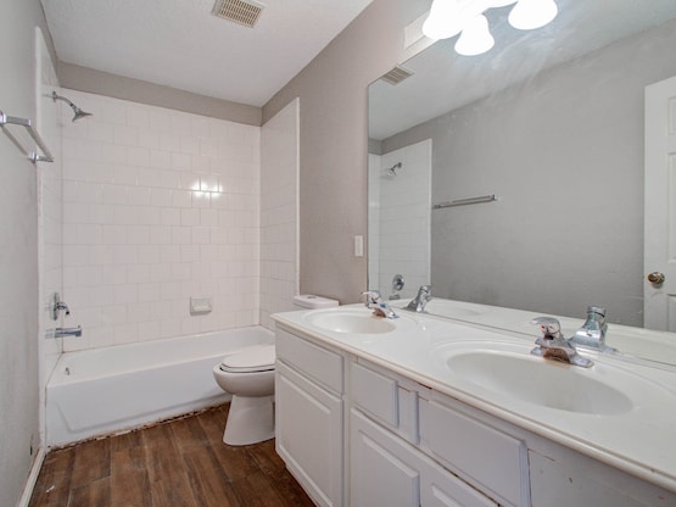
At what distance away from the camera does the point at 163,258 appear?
2.68 m

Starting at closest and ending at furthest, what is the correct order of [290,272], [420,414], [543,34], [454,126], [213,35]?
[420,414], [543,34], [454,126], [213,35], [290,272]

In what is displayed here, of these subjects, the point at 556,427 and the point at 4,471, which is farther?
the point at 4,471

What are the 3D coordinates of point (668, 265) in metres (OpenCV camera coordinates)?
(0.84, 0.03, 0.82)

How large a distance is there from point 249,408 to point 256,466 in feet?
1.08

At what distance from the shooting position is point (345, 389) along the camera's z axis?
1.09 meters

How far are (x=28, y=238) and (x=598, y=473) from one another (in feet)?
7.15

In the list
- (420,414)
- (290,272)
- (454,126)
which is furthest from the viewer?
(290,272)

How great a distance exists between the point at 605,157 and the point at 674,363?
0.56 m

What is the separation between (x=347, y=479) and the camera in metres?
1.09

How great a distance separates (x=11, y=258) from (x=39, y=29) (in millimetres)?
1283

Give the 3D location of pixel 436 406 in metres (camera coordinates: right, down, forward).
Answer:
(0.23, 0.36, 0.77)

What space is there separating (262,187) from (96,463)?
2189mm

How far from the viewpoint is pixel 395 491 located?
2.87 feet

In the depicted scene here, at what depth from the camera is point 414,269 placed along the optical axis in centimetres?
159

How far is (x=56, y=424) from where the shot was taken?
6.16 feet

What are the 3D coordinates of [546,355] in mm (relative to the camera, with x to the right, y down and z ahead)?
(560, 273, 874)

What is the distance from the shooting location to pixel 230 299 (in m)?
2.94

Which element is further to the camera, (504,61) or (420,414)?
(504,61)

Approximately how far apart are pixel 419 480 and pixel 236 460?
1.28m

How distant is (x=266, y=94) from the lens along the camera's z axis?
9.17 feet

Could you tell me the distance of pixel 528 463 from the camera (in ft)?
1.93

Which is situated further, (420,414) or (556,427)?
(420,414)
